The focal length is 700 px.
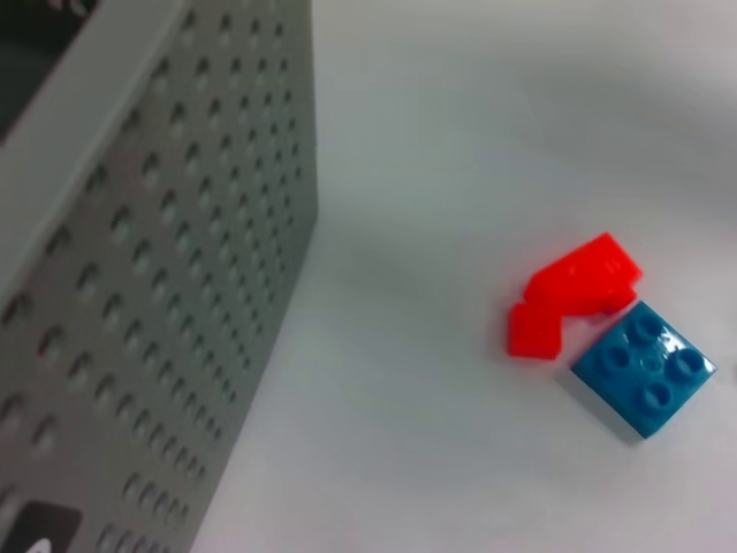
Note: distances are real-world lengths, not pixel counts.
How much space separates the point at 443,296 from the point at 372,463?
0.063 m

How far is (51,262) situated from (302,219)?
0.417 feet

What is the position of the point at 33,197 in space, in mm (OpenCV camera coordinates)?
(-35, -9, 75)

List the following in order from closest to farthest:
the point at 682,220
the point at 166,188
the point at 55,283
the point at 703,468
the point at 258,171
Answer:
the point at 55,283, the point at 166,188, the point at 258,171, the point at 703,468, the point at 682,220

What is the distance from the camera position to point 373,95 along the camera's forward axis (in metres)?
0.286

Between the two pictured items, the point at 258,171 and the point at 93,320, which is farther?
the point at 258,171

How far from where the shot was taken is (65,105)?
0.080 meters

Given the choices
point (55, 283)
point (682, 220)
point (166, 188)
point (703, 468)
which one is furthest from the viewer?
point (682, 220)

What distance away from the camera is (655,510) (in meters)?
0.212

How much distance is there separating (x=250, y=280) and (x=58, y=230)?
0.086 m

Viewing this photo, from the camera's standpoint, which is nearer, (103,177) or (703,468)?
(103,177)

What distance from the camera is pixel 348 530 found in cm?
21.0

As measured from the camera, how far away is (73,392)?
4.14 inches

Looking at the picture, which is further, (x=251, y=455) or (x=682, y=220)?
(x=682, y=220)

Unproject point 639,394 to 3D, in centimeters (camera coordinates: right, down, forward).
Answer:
(8.6, 3.5, 21.8)

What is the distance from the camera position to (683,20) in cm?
30.3

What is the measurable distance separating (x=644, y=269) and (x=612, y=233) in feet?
0.056

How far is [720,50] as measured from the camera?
0.970ft

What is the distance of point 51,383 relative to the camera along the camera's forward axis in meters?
0.098

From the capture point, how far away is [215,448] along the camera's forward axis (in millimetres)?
185

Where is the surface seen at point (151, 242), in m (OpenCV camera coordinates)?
(-0.034, -0.006, 0.116)

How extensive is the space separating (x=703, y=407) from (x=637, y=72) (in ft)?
0.464

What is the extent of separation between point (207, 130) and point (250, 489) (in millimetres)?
127
